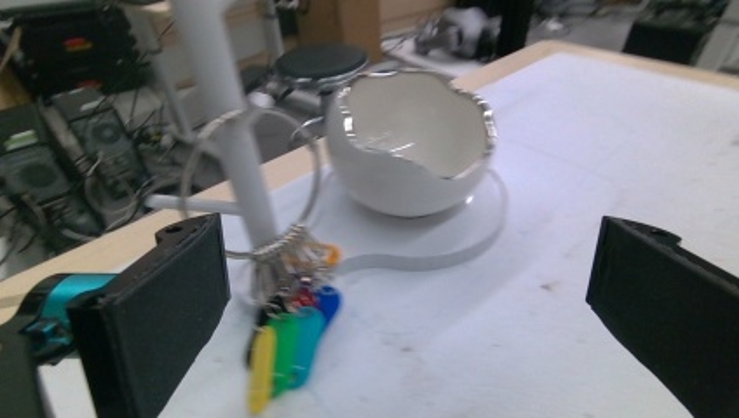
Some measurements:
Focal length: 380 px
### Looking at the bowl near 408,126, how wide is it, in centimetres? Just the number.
13.3

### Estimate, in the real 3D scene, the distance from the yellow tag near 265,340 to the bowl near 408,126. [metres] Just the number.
0.220

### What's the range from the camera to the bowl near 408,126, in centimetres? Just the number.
34.3

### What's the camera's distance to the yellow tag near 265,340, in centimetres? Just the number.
21.1

